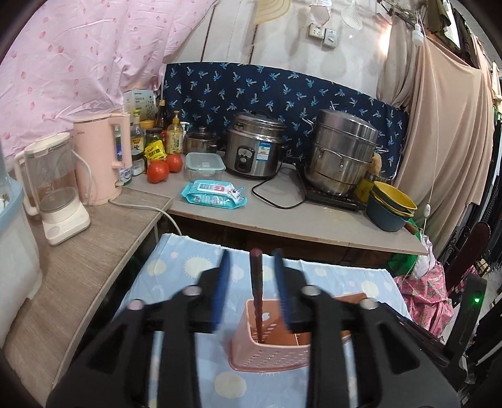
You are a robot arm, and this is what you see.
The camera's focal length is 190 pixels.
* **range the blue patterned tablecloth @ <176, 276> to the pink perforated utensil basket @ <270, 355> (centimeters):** 25
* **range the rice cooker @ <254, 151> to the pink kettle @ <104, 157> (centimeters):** 54
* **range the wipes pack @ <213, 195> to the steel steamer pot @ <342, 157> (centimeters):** 47
